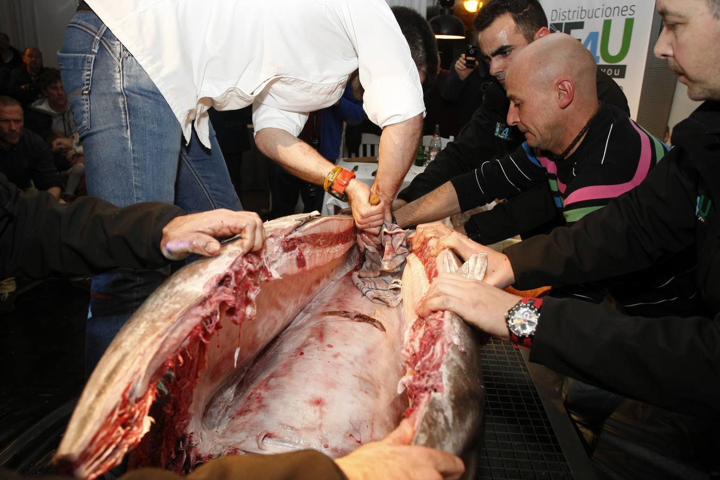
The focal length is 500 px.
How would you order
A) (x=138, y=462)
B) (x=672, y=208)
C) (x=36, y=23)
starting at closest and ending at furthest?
(x=138, y=462) → (x=672, y=208) → (x=36, y=23)

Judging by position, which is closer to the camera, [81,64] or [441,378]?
[441,378]

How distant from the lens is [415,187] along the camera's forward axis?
9.91 feet

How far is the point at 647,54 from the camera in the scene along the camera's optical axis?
4383 mm

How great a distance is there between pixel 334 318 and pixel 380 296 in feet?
0.78

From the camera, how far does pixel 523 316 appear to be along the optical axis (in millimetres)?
1221

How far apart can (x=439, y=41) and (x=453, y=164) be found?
15.3 ft

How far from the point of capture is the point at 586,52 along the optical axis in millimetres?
2123

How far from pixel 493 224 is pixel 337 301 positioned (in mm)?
1255

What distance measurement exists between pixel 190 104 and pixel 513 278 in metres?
1.26

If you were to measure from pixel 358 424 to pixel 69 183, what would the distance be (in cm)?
508

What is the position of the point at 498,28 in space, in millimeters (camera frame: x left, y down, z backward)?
(-791, -1209, -2887)

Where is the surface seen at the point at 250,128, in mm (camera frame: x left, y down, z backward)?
(1489, -1518, -6891)

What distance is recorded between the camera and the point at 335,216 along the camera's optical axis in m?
1.81

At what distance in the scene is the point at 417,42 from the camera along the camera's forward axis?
227 cm

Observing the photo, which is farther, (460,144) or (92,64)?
(460,144)

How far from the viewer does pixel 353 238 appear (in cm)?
200

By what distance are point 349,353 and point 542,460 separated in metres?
0.73

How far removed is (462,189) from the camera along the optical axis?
273 centimetres

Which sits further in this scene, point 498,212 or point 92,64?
point 498,212

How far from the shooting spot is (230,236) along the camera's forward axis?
121cm

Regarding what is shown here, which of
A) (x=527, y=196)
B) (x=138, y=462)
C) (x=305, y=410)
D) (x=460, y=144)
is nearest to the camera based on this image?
(x=138, y=462)

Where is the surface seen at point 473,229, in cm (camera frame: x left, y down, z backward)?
(-61, -6, -272)
